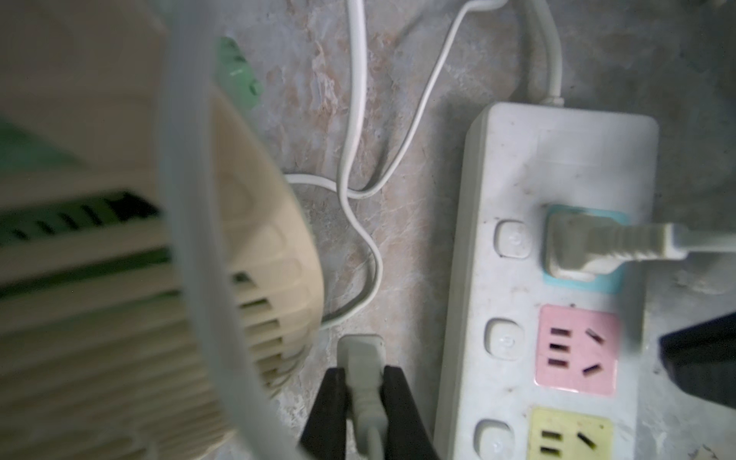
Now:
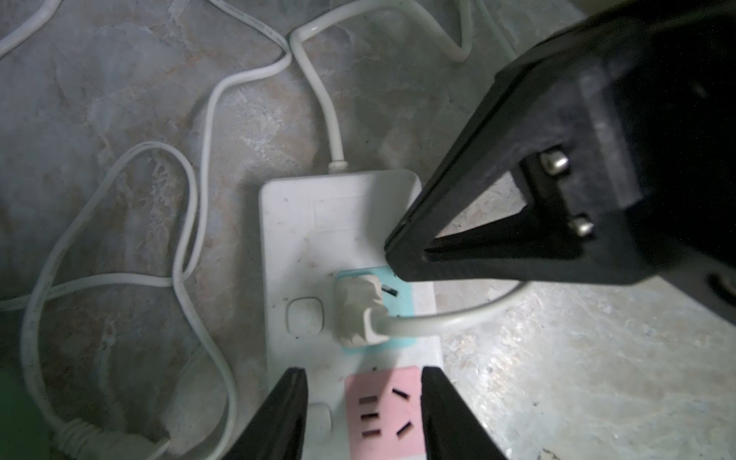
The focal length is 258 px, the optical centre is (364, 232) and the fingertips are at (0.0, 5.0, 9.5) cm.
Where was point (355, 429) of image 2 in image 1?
[542, 354]
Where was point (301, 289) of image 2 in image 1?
[513, 212]
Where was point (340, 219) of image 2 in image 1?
[563, 153]
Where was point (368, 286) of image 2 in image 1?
[601, 221]
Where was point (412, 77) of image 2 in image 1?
[640, 22]
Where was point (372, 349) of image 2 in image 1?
[574, 286]
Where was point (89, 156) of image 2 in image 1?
[306, 60]
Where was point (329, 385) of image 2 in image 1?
[524, 307]
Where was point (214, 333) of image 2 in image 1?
[391, 242]
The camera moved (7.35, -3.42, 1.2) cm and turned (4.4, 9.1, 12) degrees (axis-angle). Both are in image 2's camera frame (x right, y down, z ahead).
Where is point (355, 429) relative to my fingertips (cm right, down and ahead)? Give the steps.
Same point in image 1: (542, 354)
Lens distortion: small
With the camera's turn undone = (542, 354) rotated by (-4.4, -9.1, -12) degrees = (513, 332)
Shift in x = 513 - 355 = 158 px
Pixels from centre = 513 - 364 = 149 px
Depth = (focal length * move right - pixels from centre * move ahead) / shift = (258 * 7.35 - 149 * 1.2) / 158 = (1896.3 - 178.8) / 158 = 1717.5 / 158 = 10.9 cm
Right of the camera ≈ -0.4 cm
Down from the camera ≈ 7.8 cm
Offset = (right, down, depth) - fingertips = (-0.4, 7.8, 10.9) - (0.0, 5.0, 9.5) = (-0.4, 2.8, 1.4) cm
Would closing now pinch that exact spot? no
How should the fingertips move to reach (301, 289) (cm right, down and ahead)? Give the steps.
Same point in image 1: (513, 212)
Lens distortion: small
With the camera's turn undone = (513, 212) rotated by (-4.4, -9.1, -12) degrees = (457, 208)
Shift in x = 457 - 301 = 156 px
Pixels from centre = 457 - 364 = 93 px
Depth = (focal length * move right - pixels from centre * move ahead) / shift = (258 * 7.35 - 93 * 1.2) / 156 = (1896.3 - 111.6) / 156 = 1784.7 / 156 = 11.4 cm
Right of the camera = (x - centre x) * depth / focal length = (301 - 364) * 11.4 / 258 = -2.8 cm
Down from the camera = (y - centre y) * depth / focal length = (289 - 232) * 11.4 / 258 = 2.5 cm
Offset = (right, down, depth) - fingertips = (-2.8, 2.5, 11.4) - (0.0, 5.0, 9.5) = (-2.8, -2.5, 1.9) cm
Would closing now pinch that exact spot? no
